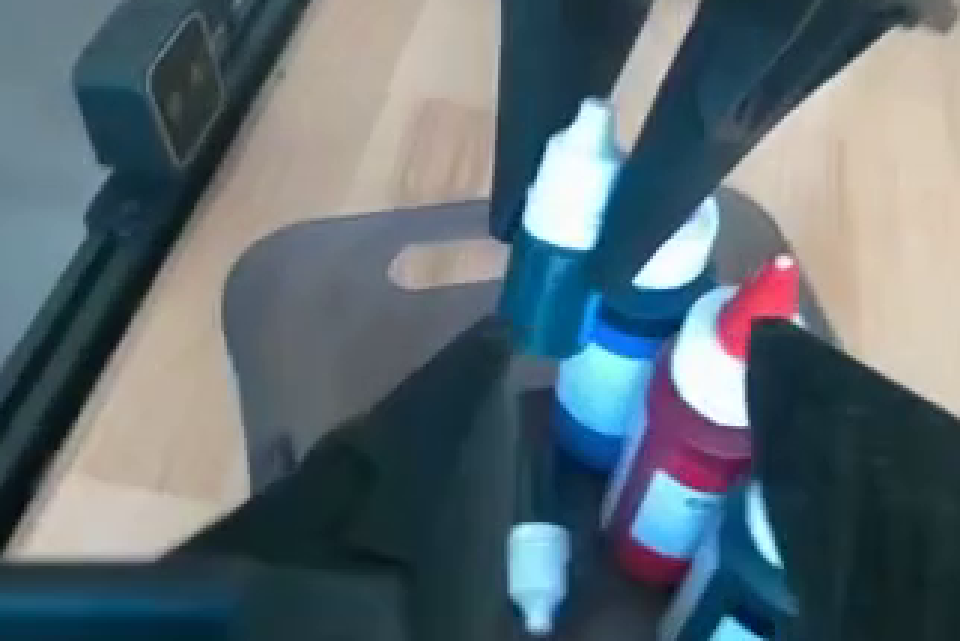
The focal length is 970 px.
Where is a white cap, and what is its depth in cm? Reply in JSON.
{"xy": [570, 189], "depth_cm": 17.4}
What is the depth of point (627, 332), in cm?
23.8
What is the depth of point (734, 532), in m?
0.19
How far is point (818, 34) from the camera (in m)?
0.16
